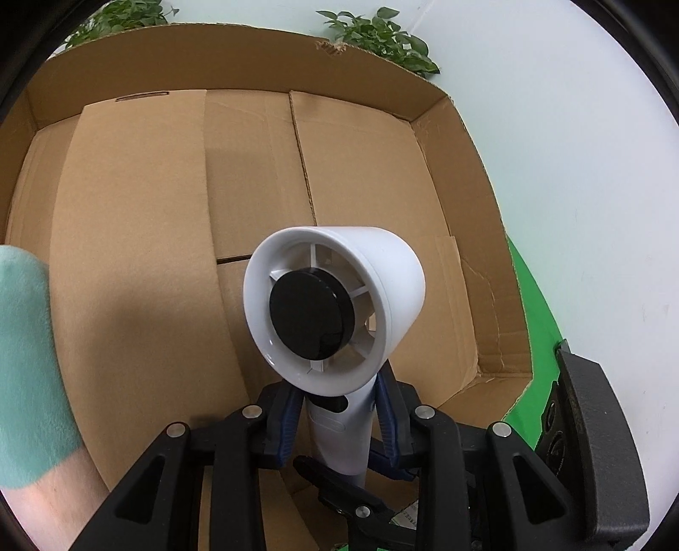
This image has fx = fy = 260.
**100 millimeters: is pixel [397, 161] farther than that from the camera? True or false?**
true

**How far are pixel [441, 139] and pixel [248, 204] from each other?**
Around 232 millimeters.

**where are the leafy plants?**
they're just behind the far edge of the cardboard box, by the wall.

**Report the point-to-point distance between pixel [281, 126] and the cardboard box at [382, 178].**
Straight line: 100 millimeters.

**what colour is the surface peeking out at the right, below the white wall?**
bright green

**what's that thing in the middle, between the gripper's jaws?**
a white handheld device with a round open front and a black centre

